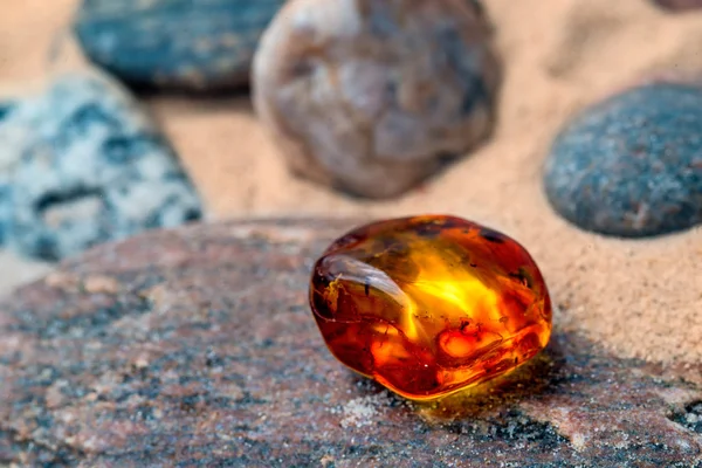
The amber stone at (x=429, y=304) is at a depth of five inches.
